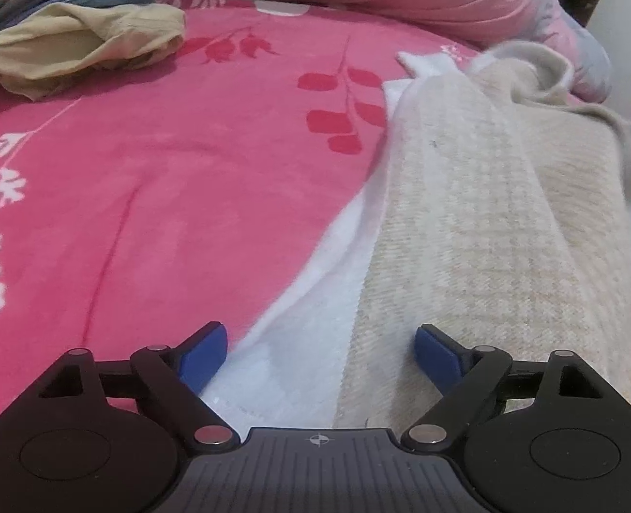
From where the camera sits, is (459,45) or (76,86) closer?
(76,86)

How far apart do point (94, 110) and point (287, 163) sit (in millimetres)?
182

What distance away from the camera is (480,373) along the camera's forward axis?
0.292 feet

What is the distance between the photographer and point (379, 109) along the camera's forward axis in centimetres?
36.0

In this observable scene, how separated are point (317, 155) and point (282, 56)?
8.11 inches

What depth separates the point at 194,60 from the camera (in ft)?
1.134

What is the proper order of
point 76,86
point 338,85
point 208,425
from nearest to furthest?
point 208,425 < point 76,86 < point 338,85

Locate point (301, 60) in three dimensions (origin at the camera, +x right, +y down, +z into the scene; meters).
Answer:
(-0.018, -0.239, 0.396)

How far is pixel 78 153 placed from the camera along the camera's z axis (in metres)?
0.216

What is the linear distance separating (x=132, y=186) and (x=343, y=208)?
0.466ft

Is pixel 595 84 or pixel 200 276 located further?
pixel 595 84

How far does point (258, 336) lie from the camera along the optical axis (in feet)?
0.523

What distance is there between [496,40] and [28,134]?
34.67 inches

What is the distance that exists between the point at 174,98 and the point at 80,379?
0.906 ft

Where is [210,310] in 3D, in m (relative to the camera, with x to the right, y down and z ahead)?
(-0.052, 0.027, 0.172)

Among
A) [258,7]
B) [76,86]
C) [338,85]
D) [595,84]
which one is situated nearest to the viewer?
[76,86]

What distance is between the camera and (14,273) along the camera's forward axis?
0.482 feet

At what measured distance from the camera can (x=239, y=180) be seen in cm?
23.7

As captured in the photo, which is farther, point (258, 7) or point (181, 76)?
point (258, 7)

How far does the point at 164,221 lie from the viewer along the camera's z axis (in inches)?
7.79

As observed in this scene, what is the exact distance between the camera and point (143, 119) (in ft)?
0.845

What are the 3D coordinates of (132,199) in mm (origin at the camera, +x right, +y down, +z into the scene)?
(-114, -35, 203)

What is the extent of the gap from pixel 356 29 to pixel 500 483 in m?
0.630
